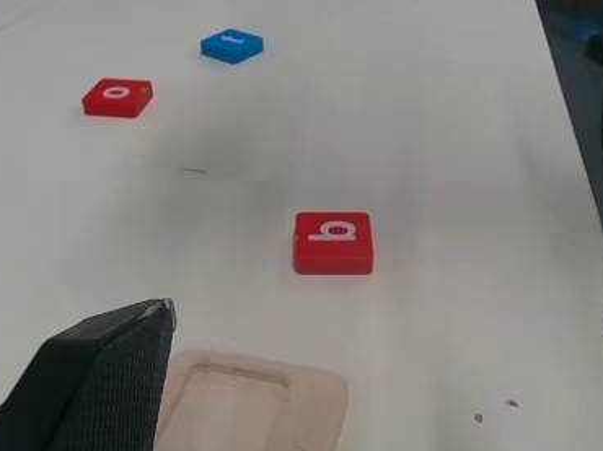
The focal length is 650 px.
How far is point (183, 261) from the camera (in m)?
0.269
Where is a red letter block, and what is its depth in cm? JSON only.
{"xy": [331, 241], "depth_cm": 26.4}
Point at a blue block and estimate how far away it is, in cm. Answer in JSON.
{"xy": [230, 46], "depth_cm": 44.5}
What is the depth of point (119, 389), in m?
0.080
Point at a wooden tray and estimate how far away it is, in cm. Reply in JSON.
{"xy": [248, 429], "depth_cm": 19.9}
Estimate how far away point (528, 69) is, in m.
0.454
